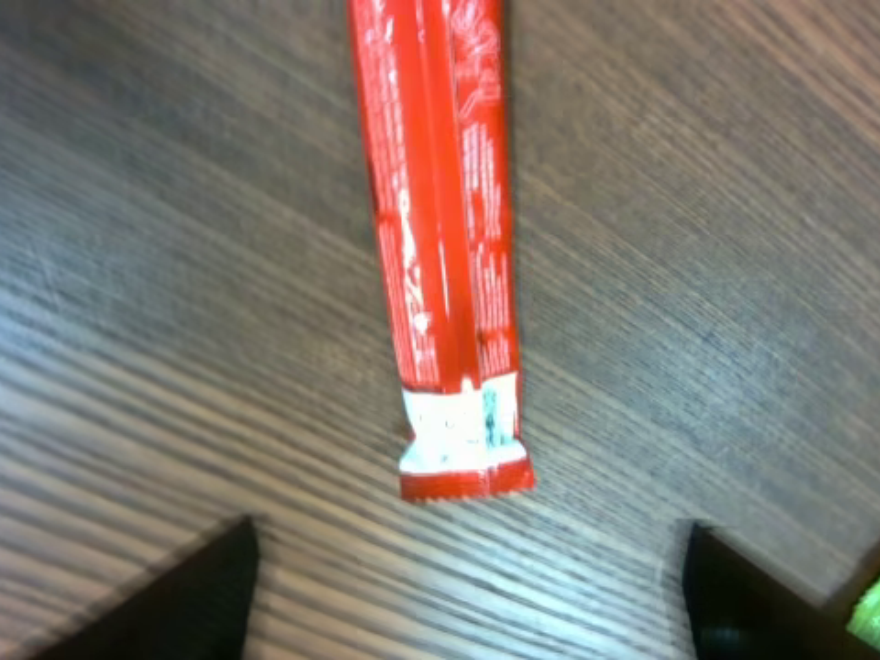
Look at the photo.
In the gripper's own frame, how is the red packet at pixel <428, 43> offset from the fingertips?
left by 0.8 centimetres / up by 7.4 centimetres / forward by 4.9 centimetres
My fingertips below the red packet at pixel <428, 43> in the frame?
yep
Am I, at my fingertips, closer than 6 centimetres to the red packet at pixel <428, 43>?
nope
